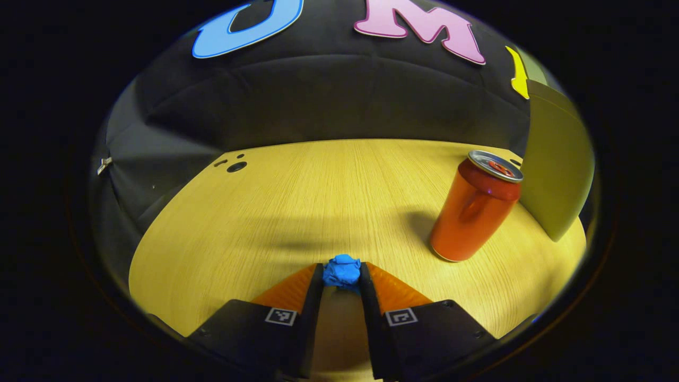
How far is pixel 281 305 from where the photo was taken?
0.068 metres

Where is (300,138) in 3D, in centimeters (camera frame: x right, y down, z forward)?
(-10.4, -17.3, 41.5)

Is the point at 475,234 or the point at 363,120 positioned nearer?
the point at 475,234

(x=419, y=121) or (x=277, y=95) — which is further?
(x=419, y=121)

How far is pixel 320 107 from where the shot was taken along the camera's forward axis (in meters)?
0.342

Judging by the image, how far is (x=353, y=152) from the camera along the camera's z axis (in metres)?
0.379

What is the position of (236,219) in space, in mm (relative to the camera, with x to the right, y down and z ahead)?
(-146, 36, 207)

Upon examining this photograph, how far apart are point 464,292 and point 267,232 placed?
0.233 metres

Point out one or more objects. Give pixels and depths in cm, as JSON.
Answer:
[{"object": "pop can", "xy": [473, 207], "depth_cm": 10.0}]

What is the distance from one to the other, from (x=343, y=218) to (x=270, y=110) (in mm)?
340

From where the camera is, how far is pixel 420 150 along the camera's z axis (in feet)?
1.267

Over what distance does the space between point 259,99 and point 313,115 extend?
0.470 ft

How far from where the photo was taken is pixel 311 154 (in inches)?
14.95

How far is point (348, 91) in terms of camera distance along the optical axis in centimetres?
30.9

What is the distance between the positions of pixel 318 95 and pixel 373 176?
244mm

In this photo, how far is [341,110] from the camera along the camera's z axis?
350 mm

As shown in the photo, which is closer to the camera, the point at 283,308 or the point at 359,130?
the point at 283,308

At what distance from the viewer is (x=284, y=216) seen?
0.696 ft
